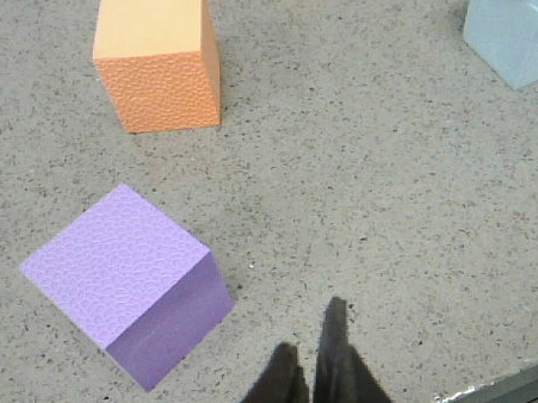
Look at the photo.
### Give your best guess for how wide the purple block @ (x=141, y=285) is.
8.1 centimetres.

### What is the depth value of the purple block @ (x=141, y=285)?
24.9 centimetres.

